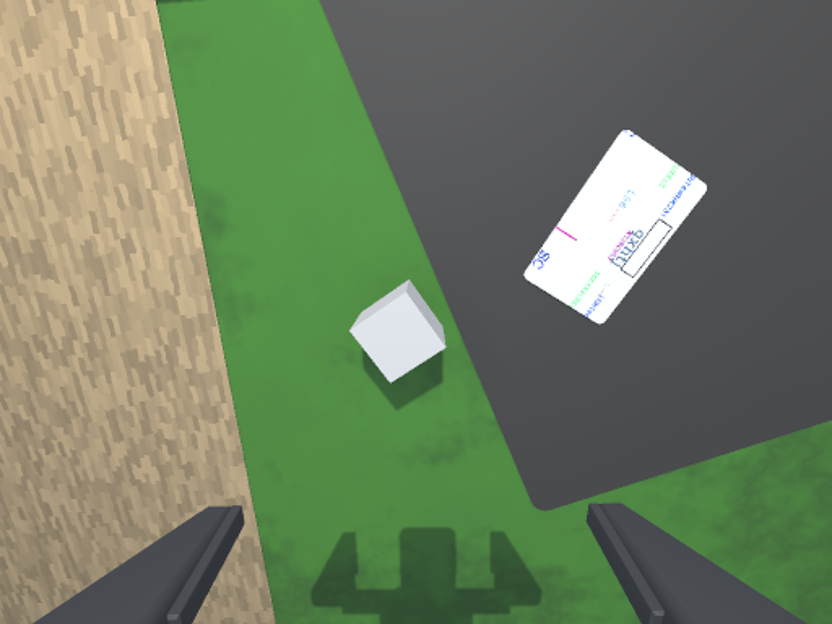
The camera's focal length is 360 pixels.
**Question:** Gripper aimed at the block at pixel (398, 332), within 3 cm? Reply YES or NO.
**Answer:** YES

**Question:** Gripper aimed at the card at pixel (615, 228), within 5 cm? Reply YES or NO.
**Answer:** NO

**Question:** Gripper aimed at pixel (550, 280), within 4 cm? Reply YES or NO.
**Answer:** NO

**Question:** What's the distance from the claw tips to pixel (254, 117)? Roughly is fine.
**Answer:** 19 cm

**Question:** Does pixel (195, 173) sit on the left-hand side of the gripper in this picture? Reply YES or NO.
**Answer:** YES

